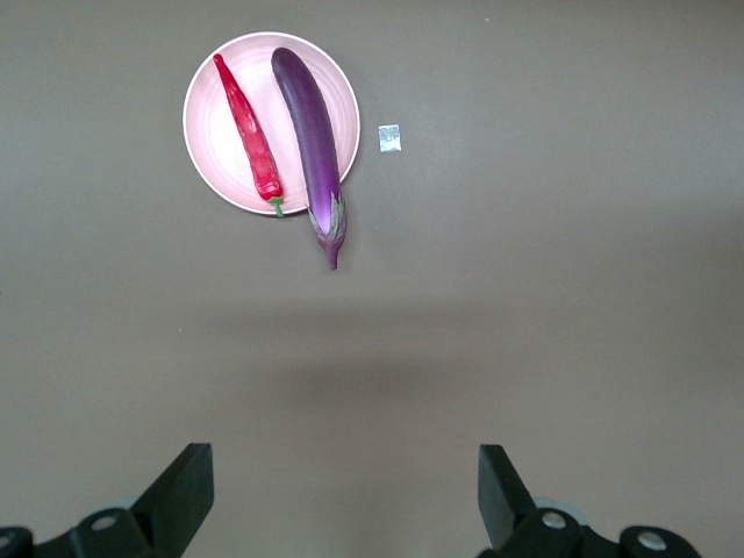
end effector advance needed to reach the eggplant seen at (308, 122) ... 321mm
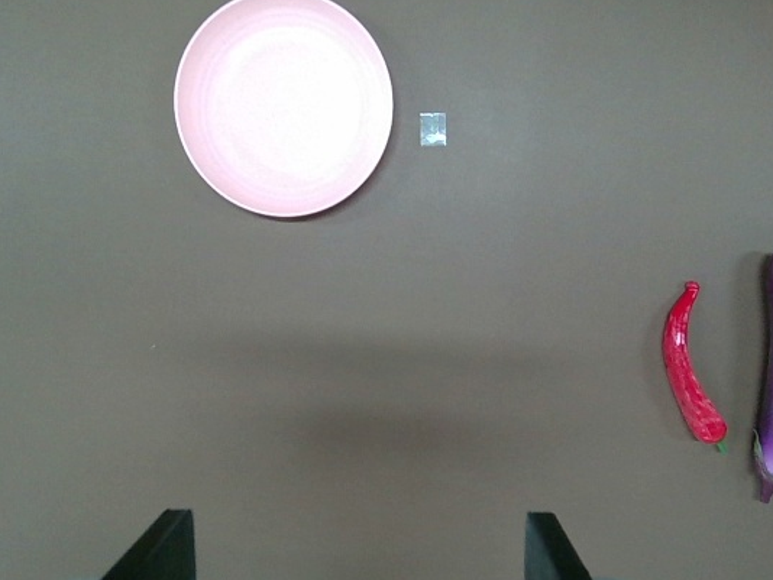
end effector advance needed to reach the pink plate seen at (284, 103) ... 375mm
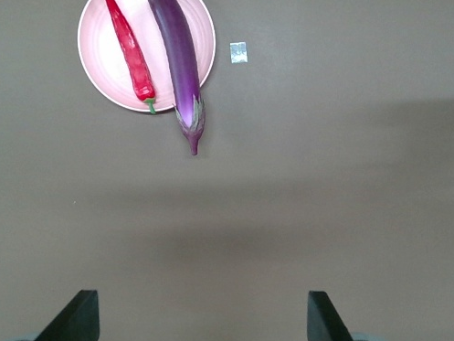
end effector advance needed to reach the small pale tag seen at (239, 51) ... 390mm
